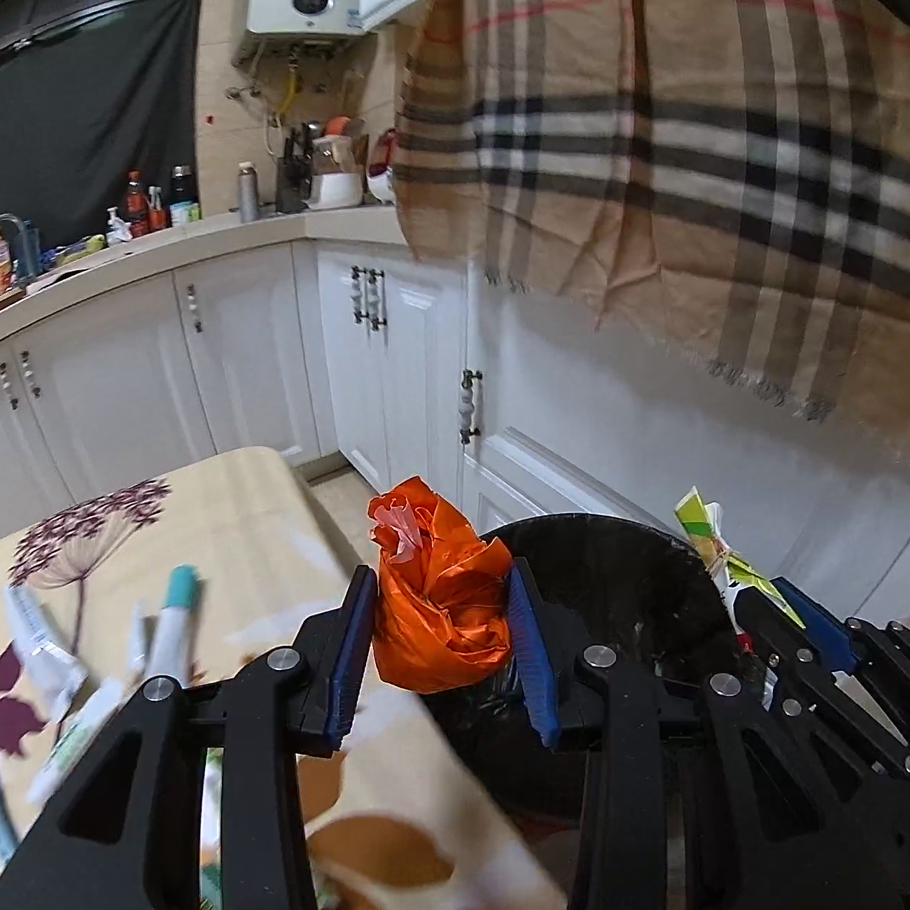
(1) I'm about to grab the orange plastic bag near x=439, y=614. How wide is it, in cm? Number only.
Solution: 3.2
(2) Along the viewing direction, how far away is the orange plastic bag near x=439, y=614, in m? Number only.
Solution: 0.099
